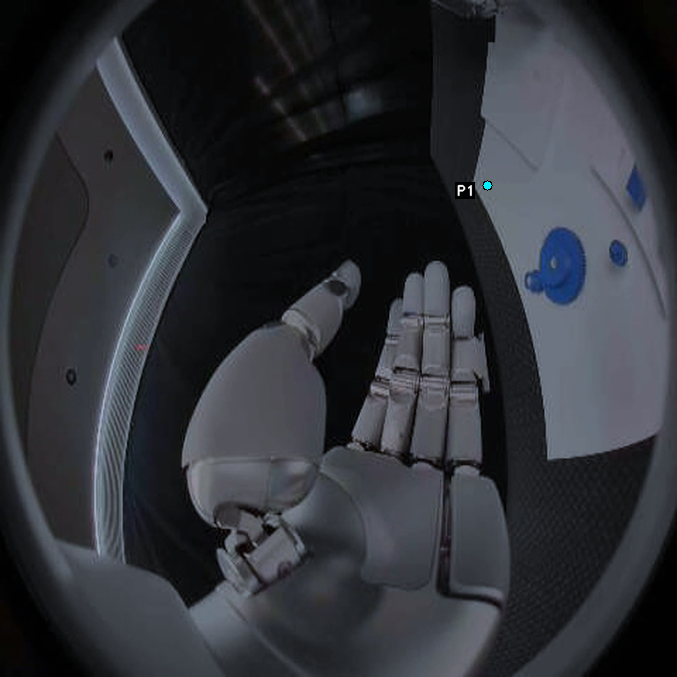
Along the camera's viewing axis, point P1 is 9.3 inches out.
